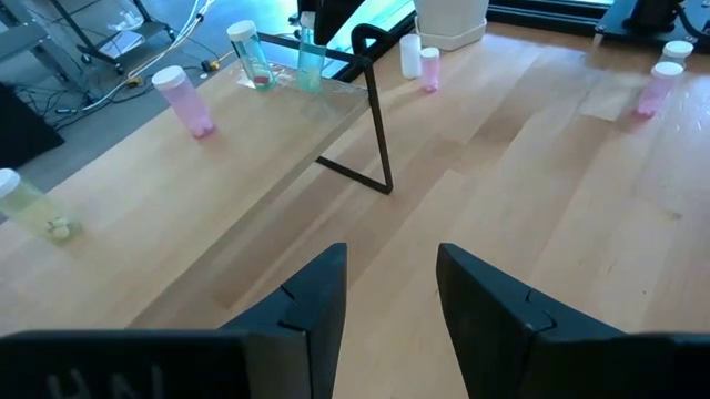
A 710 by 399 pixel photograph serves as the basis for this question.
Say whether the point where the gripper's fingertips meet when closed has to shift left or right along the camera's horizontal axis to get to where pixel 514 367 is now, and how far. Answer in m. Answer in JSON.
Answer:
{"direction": "right", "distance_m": 0.017}

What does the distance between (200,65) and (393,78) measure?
2534mm

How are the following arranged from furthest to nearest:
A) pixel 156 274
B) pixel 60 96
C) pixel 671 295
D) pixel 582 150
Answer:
pixel 60 96 > pixel 582 150 > pixel 671 295 > pixel 156 274

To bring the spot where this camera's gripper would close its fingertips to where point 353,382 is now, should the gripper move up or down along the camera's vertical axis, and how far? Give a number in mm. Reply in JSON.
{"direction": "down", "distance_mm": 142}

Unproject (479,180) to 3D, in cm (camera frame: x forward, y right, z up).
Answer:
(43.7, 14.8, 2.8)

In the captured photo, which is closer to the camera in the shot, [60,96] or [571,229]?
[571,229]

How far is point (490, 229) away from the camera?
0.392 meters

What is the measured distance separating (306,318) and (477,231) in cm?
35.9

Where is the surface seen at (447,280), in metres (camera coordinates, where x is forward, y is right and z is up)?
(0.094, 0.023, -0.020)

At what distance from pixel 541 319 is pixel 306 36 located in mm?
307

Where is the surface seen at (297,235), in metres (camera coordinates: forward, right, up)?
(0.434, -0.073, -0.039)

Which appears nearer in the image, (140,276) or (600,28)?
(140,276)

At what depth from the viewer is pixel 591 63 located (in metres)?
0.538

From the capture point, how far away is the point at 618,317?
1.031 feet

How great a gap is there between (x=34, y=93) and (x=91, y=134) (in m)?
0.911

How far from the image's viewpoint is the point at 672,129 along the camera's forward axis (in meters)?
0.434

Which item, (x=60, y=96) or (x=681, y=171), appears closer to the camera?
(x=681, y=171)

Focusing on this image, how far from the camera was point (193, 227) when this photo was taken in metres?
0.270

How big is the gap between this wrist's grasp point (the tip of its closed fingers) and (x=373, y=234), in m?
0.307

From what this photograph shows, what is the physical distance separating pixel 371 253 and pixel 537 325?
34.3 cm

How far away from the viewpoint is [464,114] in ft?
1.697

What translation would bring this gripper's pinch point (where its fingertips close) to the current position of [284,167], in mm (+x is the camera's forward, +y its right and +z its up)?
(185, -71, 48)

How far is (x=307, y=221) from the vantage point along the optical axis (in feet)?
1.461

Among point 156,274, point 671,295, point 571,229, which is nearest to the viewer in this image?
point 156,274

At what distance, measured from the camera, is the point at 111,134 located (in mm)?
2318

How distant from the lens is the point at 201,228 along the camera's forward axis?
26.8 centimetres

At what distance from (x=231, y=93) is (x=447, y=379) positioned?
35.2cm
